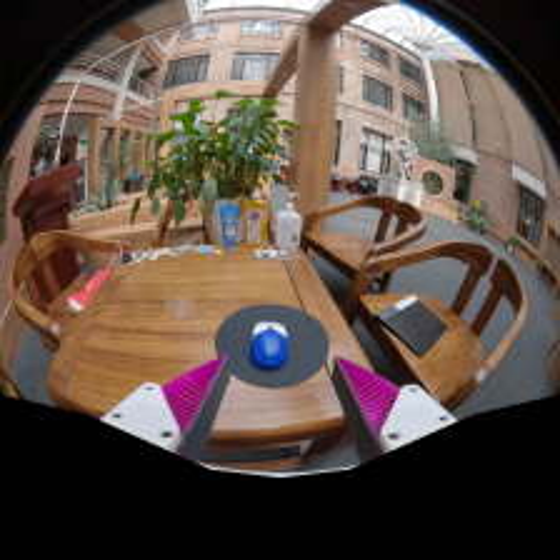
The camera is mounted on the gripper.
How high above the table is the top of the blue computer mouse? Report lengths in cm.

4.4

